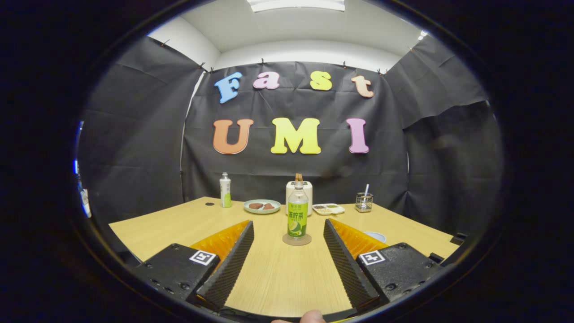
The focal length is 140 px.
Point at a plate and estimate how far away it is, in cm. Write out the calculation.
Location: (276, 203)
Endpoints: (243, 206), (280, 206)
Apparent size = 280 - 243 = 37 px
True size: about 19.9 cm
Depth = focal length * true size / apparent size = 140 * 19.9 / 37 = 75.3 cm
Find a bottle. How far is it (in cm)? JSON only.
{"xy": [297, 205], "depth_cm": 40.2}
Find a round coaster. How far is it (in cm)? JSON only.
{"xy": [293, 242], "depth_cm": 37.9}
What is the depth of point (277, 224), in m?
0.535
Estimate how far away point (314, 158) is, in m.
0.946
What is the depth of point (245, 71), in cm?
99.4
